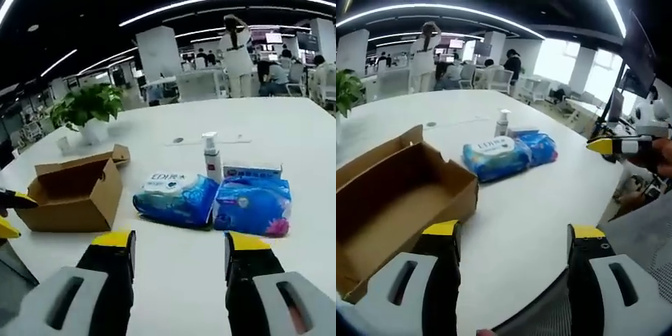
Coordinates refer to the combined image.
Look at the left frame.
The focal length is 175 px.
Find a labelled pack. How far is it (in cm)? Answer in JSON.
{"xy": [175, 198], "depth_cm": 28.5}
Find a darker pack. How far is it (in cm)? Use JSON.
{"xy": [253, 204], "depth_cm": 24.3}
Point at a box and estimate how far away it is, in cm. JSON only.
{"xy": [75, 187], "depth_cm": 43.2}
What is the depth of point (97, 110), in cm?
70.5
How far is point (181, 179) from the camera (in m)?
0.314
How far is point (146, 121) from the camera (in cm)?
94.0
